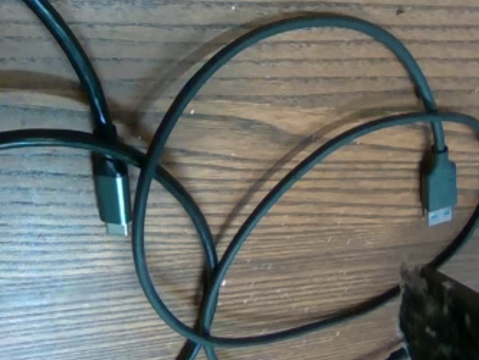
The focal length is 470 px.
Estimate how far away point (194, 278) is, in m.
0.194
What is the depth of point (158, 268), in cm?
18.4
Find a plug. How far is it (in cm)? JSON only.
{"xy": [440, 173], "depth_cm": 20.7}
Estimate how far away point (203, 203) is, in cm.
17.6
